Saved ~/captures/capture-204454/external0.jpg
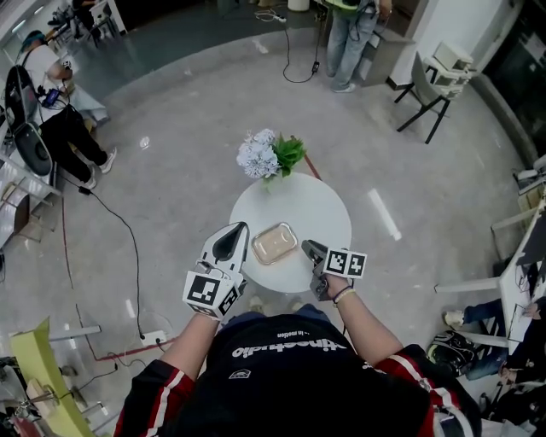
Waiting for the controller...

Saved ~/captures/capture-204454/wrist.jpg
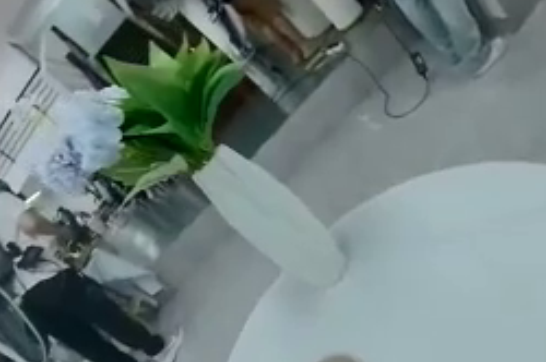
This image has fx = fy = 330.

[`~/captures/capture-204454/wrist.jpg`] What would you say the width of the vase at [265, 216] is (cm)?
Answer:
Close to 7.0 cm.
